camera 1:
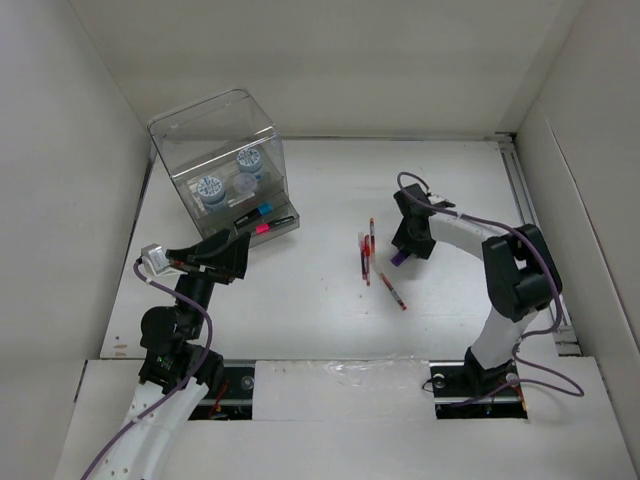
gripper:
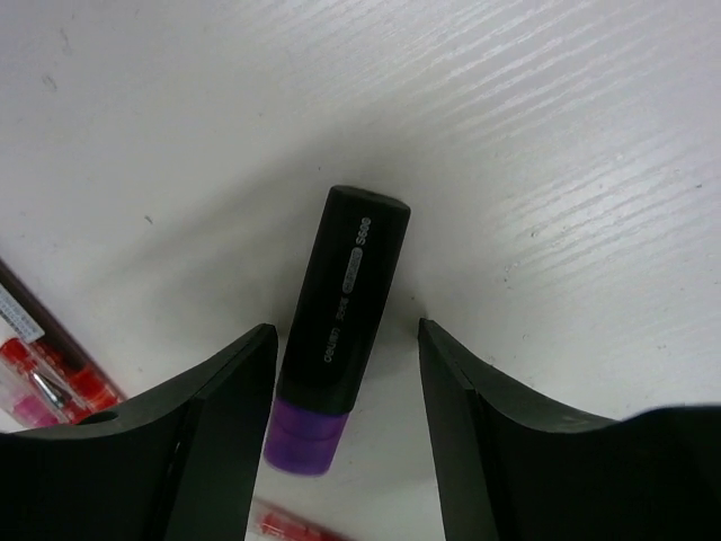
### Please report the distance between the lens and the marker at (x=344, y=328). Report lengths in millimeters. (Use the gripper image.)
135

